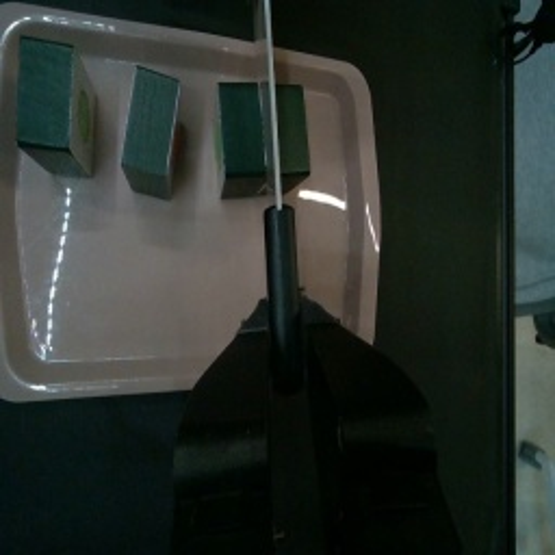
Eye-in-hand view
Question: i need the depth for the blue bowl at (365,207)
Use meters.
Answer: The camera can't see the blue bowl from here.

